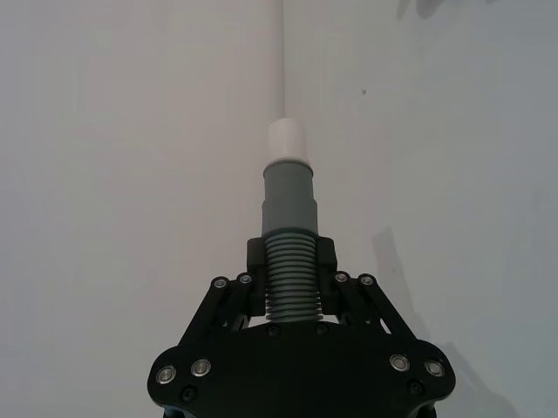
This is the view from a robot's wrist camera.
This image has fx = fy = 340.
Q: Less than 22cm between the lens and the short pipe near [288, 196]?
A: yes
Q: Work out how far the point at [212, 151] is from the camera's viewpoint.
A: About 44.6cm.
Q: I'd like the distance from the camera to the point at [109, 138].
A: 40.9cm or so.
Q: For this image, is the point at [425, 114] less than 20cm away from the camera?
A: no
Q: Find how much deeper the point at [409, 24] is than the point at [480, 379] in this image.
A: Roughly 7.9cm farther from the camera.
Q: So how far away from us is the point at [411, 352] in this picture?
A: I'd say 10.3cm.
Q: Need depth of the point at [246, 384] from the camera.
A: Looks like 9.8cm.
